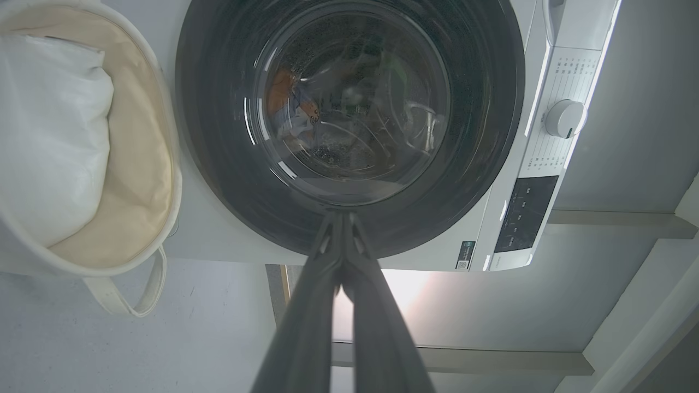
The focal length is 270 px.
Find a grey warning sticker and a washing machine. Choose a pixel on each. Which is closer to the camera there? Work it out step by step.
Grey warning sticker: at (467, 244), depth ≈ 50.8 cm
Washing machine: at (391, 111), depth ≈ 43.5 cm
Depths: 43.5 < 50.8
Closer to the camera: washing machine
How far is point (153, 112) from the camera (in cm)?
41.0
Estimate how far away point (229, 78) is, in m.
0.384
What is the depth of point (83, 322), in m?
0.494
